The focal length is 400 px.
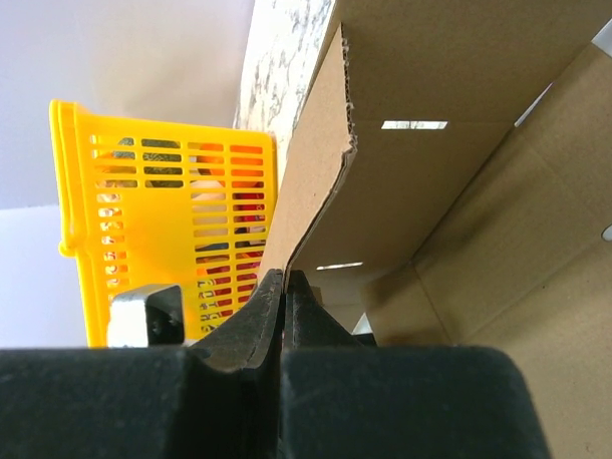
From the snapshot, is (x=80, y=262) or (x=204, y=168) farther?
(x=204, y=168)

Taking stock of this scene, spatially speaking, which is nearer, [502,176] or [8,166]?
[502,176]

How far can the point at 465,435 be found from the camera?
0.030 m

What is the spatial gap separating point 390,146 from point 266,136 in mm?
352

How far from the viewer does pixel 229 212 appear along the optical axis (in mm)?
485

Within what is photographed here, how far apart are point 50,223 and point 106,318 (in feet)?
1.699

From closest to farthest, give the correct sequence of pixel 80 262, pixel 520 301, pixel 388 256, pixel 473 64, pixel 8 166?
pixel 473 64 < pixel 520 301 < pixel 388 256 < pixel 80 262 < pixel 8 166

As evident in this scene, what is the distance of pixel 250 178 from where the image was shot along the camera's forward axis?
490mm

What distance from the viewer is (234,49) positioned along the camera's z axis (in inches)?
24.36

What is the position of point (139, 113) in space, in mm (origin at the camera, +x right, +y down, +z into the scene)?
(-290, -202, 682)

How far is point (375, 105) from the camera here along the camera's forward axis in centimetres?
14.5

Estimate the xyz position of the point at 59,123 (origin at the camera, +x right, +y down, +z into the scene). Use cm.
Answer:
(-24.5, -10.5, 38.5)

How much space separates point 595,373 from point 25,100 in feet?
2.439

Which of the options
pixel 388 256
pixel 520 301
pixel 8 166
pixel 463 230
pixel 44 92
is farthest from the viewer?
pixel 8 166

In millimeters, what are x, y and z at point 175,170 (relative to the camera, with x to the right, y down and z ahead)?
(-150, -67, 451)

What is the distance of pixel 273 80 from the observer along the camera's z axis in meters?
0.494

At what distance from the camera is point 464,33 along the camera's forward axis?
0.413ft

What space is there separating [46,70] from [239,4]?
0.966 feet

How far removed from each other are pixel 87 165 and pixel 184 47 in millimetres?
286

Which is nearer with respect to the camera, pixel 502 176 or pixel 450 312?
pixel 502 176

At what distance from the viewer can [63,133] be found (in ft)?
1.267

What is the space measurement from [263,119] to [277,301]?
1.568 feet

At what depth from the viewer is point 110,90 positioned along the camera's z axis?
2.037 feet
